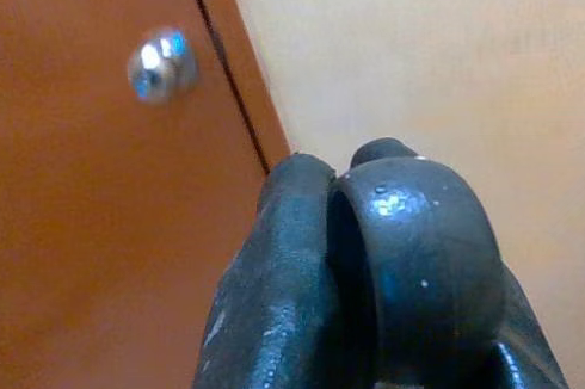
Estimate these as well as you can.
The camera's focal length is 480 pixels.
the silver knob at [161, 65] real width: 8.0 centimeters
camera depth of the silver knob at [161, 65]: 55.7 centimeters
